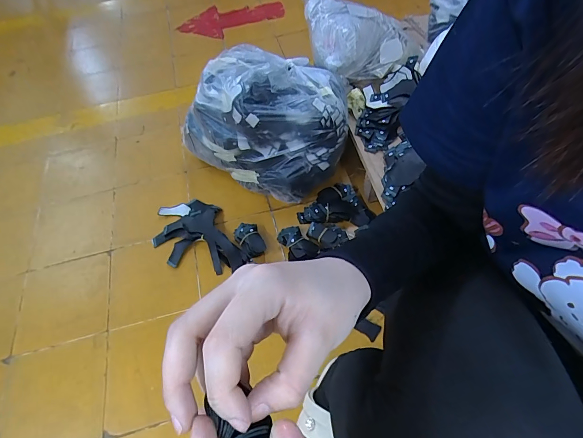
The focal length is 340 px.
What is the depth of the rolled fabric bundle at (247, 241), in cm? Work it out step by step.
Edges: (241, 223), (257, 257)
Actual span ~ 8.9 cm
Span in pixels = sqrt((257 - 241)**2 + (257 - 223)**2) = 38 px
Distance = focal length * actual span / span in pixels = 340 * 8.9 / 38 = 79.6 cm
